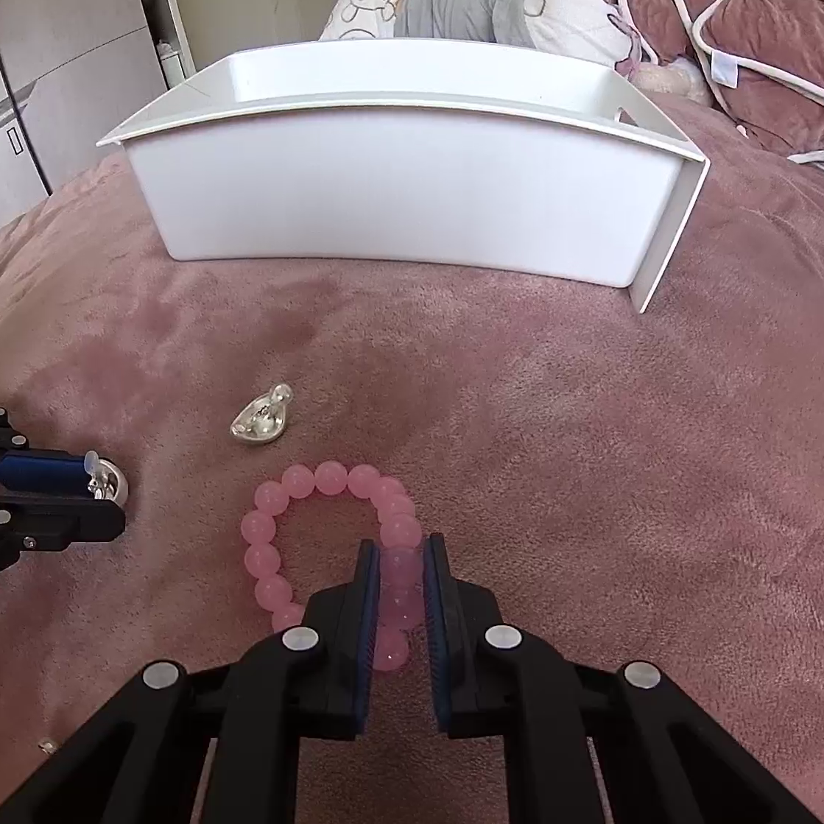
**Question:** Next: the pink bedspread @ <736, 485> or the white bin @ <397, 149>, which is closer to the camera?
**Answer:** The pink bedspread is in front.

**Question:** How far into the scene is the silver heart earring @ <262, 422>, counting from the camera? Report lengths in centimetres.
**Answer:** I'd say 17.3 centimetres.

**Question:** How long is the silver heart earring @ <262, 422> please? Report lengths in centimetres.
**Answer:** It measures roughly 2.8 centimetres.

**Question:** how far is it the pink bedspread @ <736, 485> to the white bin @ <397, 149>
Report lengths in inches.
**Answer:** Estimated: 7.8 inches.

